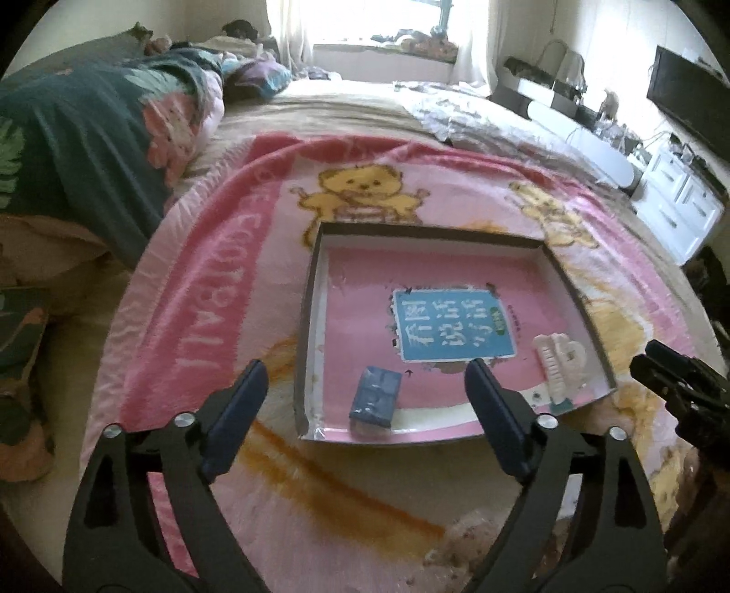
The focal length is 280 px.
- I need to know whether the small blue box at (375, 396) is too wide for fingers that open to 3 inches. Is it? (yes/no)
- no
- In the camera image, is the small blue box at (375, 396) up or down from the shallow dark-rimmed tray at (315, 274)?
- down
